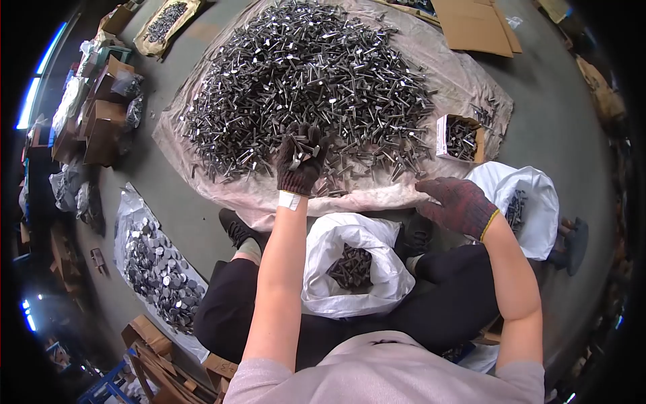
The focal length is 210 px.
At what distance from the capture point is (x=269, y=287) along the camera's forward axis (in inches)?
11.91

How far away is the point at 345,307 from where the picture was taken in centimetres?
44.1

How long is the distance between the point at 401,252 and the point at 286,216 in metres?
0.39

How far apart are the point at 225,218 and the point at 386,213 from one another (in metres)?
0.53

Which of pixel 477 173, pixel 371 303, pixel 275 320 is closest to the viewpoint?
pixel 275 320

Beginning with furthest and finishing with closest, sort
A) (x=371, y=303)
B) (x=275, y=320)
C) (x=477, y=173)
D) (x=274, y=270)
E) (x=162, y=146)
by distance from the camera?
(x=162, y=146) > (x=477, y=173) > (x=371, y=303) > (x=274, y=270) > (x=275, y=320)

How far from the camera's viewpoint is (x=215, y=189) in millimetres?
677

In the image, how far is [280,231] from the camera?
35.8 centimetres

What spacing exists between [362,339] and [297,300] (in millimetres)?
171

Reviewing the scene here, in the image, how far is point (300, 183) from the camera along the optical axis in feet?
1.27

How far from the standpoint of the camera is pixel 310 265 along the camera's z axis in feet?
1.46

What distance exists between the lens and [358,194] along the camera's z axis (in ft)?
2.00

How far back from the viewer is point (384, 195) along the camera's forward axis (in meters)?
0.61

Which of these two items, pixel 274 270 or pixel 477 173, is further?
pixel 477 173

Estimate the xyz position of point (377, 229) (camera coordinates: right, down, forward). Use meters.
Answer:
(0.143, 0.067, 0.567)

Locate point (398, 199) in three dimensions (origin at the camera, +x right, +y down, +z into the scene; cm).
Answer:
(21.4, -1.6, 58.9)

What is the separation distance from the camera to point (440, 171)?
60.2 centimetres

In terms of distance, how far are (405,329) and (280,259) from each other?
0.32 m

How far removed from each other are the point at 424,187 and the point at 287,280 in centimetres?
26.8

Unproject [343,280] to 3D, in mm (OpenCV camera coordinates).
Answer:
(52, 225, 590)

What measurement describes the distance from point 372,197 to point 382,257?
0.24 m

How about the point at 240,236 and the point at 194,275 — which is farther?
the point at 194,275
